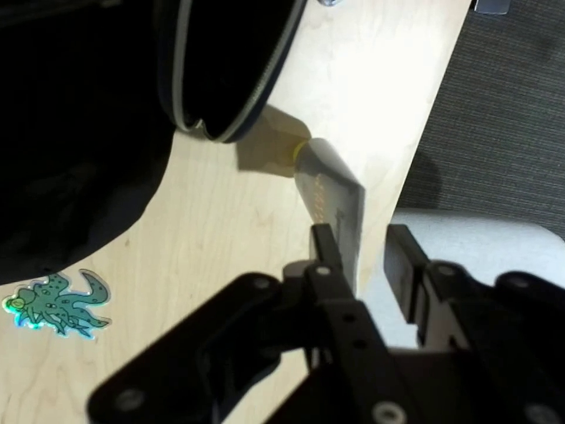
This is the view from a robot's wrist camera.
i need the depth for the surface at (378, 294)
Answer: 70.9 centimetres
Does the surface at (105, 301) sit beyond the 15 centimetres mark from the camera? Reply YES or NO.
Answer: YES
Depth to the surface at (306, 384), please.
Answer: 8.8 centimetres
